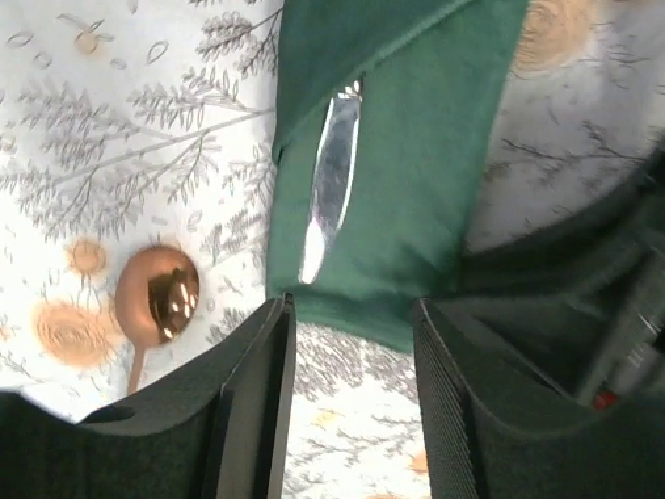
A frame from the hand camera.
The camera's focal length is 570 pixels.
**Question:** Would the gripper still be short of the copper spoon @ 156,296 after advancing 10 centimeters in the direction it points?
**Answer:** no

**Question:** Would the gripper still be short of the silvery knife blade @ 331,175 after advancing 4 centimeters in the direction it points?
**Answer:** yes

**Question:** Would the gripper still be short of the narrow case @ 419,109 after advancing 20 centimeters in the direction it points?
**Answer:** no

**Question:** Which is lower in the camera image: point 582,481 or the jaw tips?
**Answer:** Point 582,481 is lower in the camera image.

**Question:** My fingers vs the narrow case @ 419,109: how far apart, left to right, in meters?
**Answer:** Probably 0.025 meters to the right.

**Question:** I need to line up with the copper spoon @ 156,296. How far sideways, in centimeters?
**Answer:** Estimate: 9.9 centimeters to the left.

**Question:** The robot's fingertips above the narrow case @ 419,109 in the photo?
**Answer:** No.

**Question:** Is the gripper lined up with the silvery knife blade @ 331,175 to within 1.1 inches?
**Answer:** no

